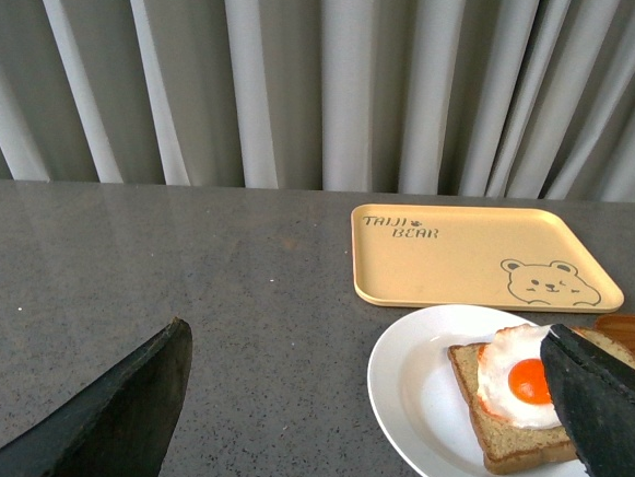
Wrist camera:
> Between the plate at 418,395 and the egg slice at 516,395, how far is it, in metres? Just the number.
0.09
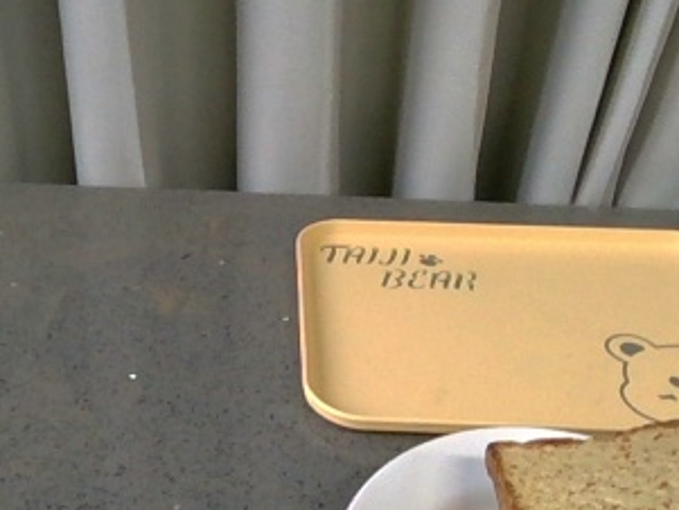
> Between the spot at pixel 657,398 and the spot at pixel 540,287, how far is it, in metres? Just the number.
0.12
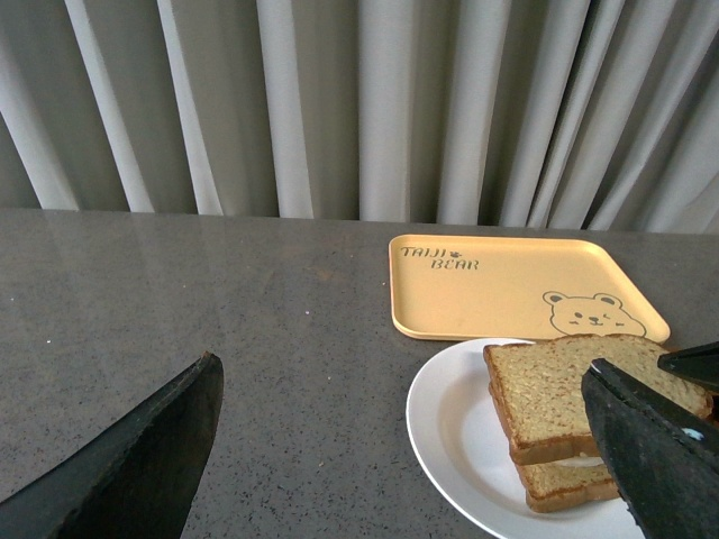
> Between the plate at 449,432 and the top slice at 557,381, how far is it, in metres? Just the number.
0.10
